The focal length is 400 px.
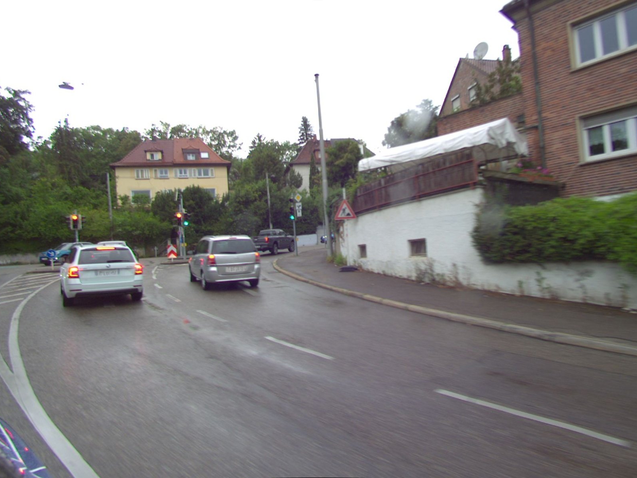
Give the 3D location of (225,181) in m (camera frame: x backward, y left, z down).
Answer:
(-57.82, 13.59, -8.21)

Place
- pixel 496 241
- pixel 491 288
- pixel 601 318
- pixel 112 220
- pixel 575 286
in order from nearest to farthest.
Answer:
pixel 601 318 < pixel 575 286 < pixel 496 241 < pixel 491 288 < pixel 112 220

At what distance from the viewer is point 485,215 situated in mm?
9396

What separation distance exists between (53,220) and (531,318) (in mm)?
45142

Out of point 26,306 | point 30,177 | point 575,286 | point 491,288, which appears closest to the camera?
point 575,286

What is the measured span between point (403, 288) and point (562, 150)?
6.70m

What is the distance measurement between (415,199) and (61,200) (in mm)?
51391

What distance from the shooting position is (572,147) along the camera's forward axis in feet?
40.2

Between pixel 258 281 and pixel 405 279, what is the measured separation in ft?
14.4

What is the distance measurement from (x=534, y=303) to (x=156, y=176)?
54705mm

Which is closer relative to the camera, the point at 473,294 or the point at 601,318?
the point at 601,318

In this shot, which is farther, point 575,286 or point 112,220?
point 112,220

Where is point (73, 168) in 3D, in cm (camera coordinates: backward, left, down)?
(-5522, 3404, -946)

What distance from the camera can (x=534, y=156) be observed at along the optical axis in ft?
42.8

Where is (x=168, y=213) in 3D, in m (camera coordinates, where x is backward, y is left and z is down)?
(-46.16, 17.45, -2.90)

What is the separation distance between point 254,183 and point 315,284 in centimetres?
4673

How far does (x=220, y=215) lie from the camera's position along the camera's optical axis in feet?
158

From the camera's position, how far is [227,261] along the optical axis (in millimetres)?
11203

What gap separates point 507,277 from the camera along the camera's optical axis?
901 centimetres

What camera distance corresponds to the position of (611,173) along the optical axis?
37.8 feet

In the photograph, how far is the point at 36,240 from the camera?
40.1 meters

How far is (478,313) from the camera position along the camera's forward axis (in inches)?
315

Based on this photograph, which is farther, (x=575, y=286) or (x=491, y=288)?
(x=491, y=288)
